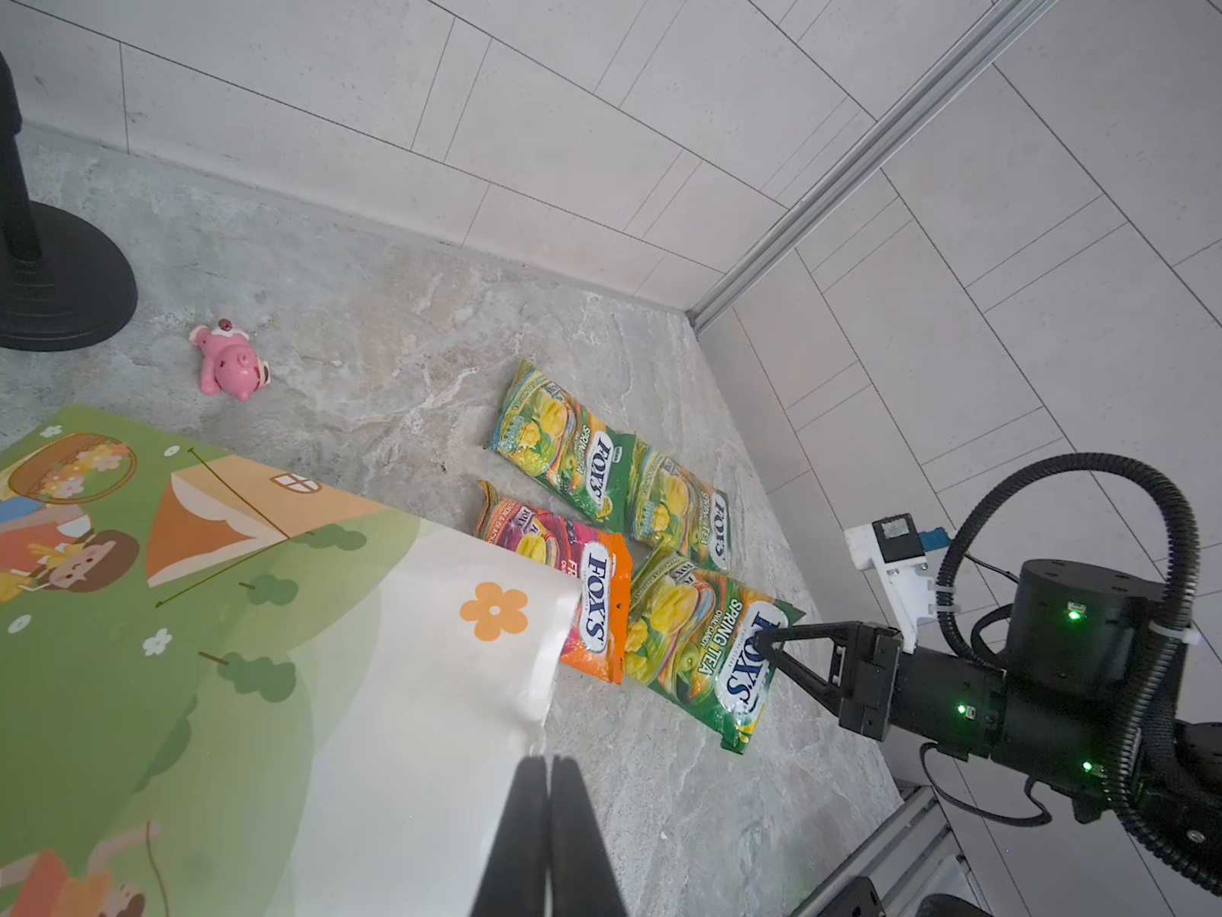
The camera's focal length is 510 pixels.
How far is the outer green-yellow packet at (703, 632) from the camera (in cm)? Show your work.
Actual span ≈ 12.1 cm
Opposite edges: (670, 699), (731, 578)
Span in pixels = √((731 − 670)² + (699 − 578)²) = 136 px
Distance from the camera = focal length × actual span / span in pixels = 510 × 12.1 / 136 = 45.4 cm
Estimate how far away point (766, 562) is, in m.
0.690
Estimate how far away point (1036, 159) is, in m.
0.573
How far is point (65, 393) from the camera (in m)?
0.339
